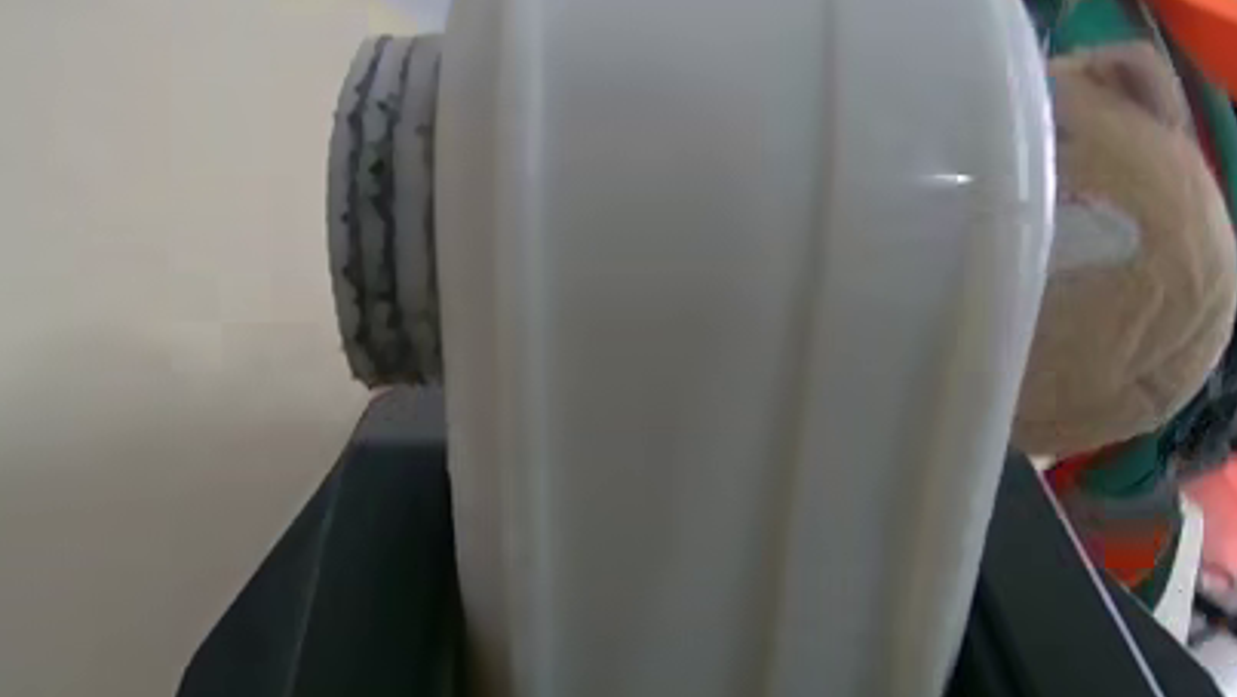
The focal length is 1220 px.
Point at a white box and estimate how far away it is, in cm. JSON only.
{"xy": [719, 357], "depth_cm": 5.7}
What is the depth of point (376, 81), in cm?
7.0
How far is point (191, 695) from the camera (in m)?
0.06
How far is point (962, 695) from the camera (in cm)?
6.1
